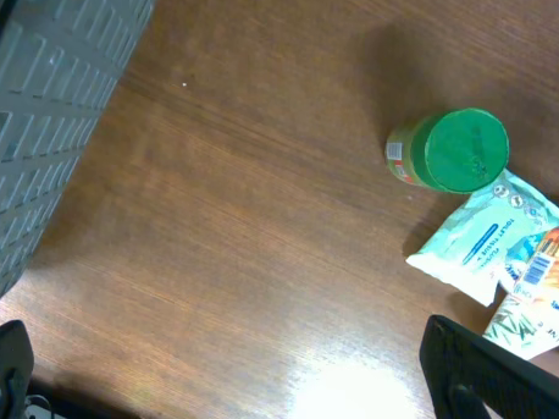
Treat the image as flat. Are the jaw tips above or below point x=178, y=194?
In the image, the jaw tips are below point x=178, y=194.
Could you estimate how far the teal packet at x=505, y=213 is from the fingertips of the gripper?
The fingertips are 0.351 m from the teal packet at x=505, y=213.
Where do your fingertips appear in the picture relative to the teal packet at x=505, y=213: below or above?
In the picture, the fingertips are below the teal packet at x=505, y=213.
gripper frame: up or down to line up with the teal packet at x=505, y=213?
For pointing at the teal packet at x=505, y=213, the required vertical shift in gripper coordinates is down.
